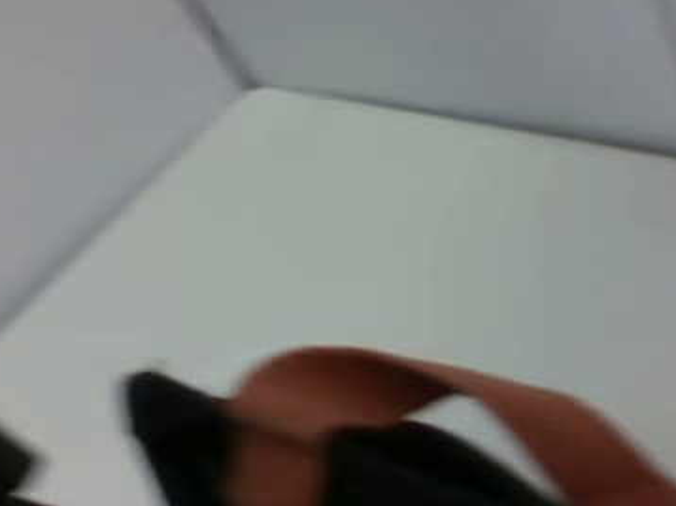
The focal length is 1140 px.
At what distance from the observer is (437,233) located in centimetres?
60.7

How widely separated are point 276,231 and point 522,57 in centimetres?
19.4

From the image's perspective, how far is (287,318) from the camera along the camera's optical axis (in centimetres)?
62.4

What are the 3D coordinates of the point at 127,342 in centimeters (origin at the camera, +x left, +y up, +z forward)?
(12.5, -5.3, 69.0)

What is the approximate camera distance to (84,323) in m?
0.730

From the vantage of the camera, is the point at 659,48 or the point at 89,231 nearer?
the point at 659,48

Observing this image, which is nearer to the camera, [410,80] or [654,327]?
[654,327]

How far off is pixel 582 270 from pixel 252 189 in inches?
10.82

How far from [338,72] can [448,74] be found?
0.360 feet

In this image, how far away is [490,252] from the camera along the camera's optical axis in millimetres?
573

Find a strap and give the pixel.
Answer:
(412, 389)

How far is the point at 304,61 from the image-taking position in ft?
2.461

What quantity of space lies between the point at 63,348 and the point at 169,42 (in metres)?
0.223

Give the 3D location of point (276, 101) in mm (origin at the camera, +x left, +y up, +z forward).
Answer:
(43, 107, 807)

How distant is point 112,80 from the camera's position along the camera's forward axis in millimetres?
778

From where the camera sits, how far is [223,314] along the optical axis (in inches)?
25.93

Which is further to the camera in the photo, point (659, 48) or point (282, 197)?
point (282, 197)

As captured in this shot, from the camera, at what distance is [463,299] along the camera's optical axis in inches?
22.02
